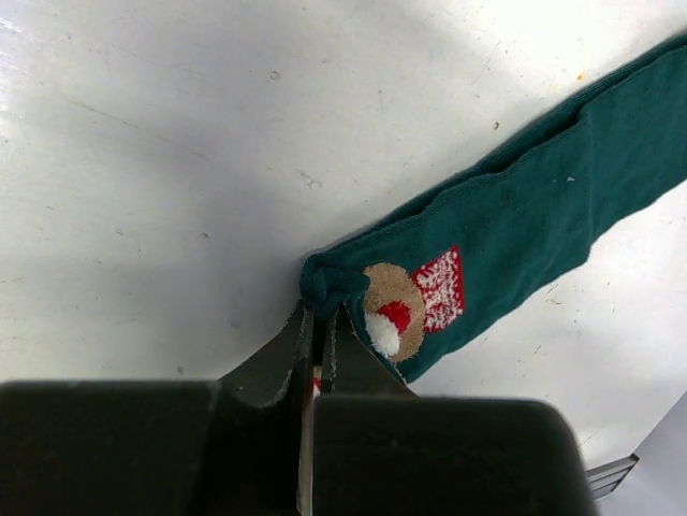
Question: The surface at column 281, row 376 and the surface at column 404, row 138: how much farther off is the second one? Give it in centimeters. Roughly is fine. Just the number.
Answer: 6

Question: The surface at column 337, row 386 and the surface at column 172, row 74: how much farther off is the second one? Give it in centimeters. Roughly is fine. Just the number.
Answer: 2

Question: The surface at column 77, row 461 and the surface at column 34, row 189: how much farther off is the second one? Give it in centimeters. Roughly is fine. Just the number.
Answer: 7

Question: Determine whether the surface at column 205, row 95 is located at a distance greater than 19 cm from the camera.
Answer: no

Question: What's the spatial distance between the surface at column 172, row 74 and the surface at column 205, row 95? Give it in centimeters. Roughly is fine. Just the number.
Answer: 1

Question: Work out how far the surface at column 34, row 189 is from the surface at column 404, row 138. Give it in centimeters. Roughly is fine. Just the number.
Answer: 10

